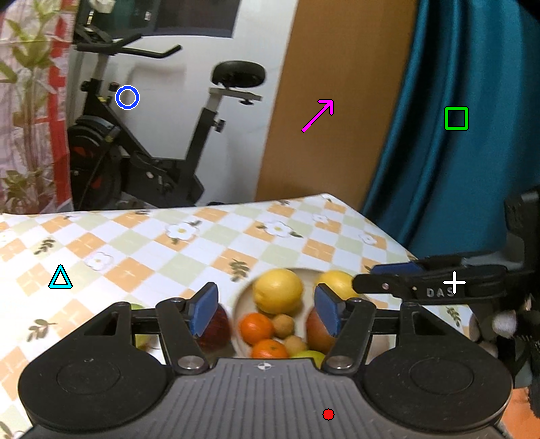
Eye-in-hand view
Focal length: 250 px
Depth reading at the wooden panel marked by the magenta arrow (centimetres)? ~56.8 cm
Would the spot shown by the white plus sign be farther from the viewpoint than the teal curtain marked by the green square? no
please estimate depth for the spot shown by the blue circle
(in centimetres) ~107.5 cm
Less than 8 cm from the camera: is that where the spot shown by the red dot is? yes
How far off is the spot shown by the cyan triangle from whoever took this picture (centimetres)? ~26.7 cm
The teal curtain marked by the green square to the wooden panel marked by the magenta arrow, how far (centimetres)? ~31.7 cm
